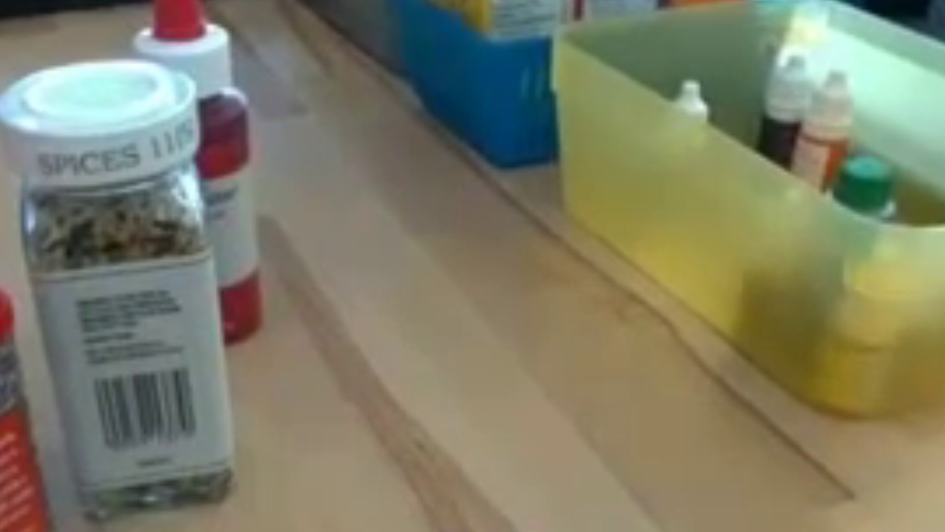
Prompt: Does moving the spice jar to the image centre require increasing its x-coordinate?
1) no
2) yes
Response: 2

Prompt: Which half, bottom or top, does the spice jar occupy after the frame is given a three-quarter turn clockwise?
1) bottom
2) top
Response: 1

